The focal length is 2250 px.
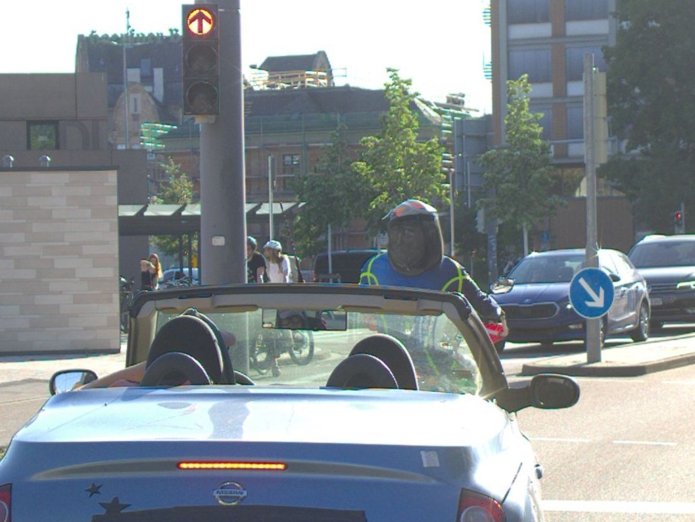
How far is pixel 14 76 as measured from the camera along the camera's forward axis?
72000 millimetres

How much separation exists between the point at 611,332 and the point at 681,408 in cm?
1083

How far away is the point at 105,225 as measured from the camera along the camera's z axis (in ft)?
114

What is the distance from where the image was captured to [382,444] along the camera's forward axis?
5.91 metres

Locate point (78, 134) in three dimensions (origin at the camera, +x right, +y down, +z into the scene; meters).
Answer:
(-8.70, -4.06, 72.70)

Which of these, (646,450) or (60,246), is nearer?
(646,450)

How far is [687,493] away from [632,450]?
2885 millimetres

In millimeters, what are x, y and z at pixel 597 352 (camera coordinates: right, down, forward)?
(3131, 1143, 28318)

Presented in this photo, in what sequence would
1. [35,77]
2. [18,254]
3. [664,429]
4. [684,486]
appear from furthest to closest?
[35,77], [18,254], [664,429], [684,486]

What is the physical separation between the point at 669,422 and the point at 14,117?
54348mm

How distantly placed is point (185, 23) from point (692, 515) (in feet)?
17.7

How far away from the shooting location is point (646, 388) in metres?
24.0

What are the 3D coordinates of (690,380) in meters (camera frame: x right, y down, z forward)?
(3.77, 1.31, 24.88)

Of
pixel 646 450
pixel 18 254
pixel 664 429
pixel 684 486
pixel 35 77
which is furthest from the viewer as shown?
pixel 35 77

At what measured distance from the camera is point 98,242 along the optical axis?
34732mm

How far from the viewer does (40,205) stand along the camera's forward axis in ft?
113

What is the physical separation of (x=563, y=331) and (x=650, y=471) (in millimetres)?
16554

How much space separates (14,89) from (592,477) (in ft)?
192

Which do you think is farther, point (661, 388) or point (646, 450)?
point (661, 388)

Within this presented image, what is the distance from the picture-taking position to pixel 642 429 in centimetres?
1904

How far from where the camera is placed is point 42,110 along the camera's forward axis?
72.2m

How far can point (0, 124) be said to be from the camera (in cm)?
7190

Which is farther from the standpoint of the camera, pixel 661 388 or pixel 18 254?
pixel 18 254
